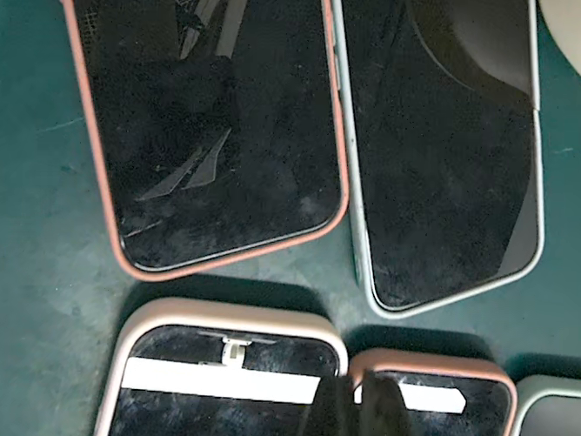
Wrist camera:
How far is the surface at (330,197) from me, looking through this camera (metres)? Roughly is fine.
about 0.20 m
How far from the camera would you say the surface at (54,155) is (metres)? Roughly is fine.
about 0.18 m
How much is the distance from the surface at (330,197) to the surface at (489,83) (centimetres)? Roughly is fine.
about 7 cm
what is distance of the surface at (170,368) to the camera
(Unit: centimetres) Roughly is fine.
about 20 cm
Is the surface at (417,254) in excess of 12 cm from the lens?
yes
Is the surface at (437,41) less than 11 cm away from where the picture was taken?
no
